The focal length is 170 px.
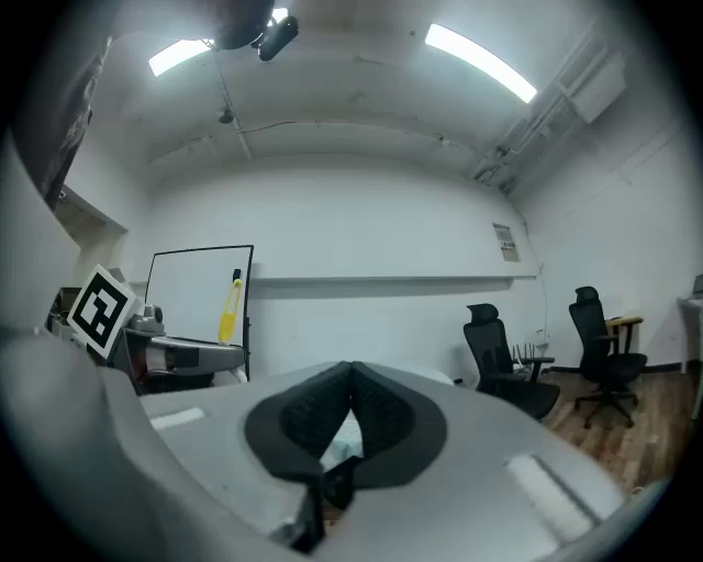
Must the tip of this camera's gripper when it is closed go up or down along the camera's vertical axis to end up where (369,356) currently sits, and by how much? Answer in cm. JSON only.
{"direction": "down", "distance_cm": 66.3}

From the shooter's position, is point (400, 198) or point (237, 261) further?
point (400, 198)

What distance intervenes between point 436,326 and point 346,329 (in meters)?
0.931

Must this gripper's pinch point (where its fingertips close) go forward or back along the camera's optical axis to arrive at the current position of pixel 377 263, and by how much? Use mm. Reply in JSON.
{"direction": "forward", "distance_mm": 1390}

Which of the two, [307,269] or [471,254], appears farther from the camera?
[471,254]

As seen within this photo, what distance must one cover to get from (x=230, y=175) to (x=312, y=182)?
1.126m

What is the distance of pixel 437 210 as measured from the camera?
1.783 meters

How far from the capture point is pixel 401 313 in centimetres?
156.7

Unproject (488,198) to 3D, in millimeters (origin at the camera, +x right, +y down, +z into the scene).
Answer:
(2165, -1277, 2040)

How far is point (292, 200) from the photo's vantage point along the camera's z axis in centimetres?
158.4

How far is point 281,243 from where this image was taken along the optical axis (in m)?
1.443

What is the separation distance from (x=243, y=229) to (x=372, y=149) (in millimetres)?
1838

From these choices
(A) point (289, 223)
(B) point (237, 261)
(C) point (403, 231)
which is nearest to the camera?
(B) point (237, 261)

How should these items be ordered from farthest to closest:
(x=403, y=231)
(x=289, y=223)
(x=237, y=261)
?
(x=403, y=231) > (x=289, y=223) > (x=237, y=261)

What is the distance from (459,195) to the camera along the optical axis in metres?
1.925

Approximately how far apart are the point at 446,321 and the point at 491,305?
490mm

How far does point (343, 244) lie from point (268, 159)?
157.7cm

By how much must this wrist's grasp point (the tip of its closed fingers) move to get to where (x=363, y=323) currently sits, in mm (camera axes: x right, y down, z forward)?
(108, 366, 1394)

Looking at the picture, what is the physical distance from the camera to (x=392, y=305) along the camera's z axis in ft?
5.169

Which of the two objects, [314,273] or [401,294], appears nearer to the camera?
[314,273]

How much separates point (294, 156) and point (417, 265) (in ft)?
6.554

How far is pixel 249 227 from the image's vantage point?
1.450 meters

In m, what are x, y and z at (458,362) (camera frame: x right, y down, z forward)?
(1.146, 0.913, 1.489)

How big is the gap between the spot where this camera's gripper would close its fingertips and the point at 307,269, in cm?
136.0

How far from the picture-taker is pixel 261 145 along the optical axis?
1.578 meters

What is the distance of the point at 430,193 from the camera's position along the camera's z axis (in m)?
1.847

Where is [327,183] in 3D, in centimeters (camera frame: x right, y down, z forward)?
(-27.1, -105.5, 169.0)
